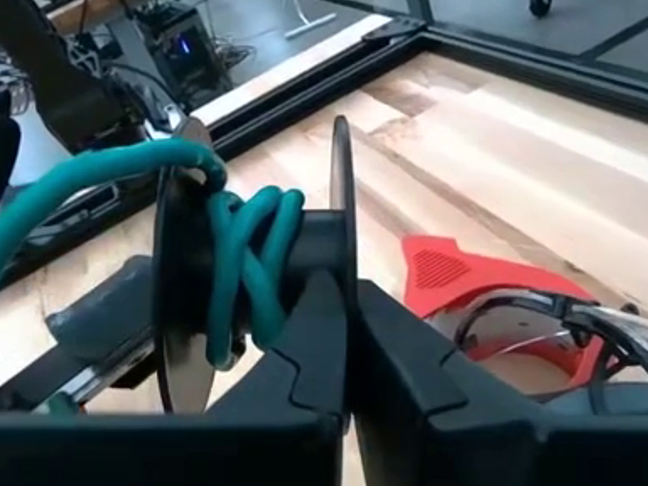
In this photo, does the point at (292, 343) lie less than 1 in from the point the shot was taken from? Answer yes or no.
no
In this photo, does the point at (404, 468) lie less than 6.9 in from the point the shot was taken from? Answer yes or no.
yes
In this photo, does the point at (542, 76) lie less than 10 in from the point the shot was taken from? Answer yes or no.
no
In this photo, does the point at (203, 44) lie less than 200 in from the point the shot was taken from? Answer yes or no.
yes
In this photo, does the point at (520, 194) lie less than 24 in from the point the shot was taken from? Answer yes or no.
yes
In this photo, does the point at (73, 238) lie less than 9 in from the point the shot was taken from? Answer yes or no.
no
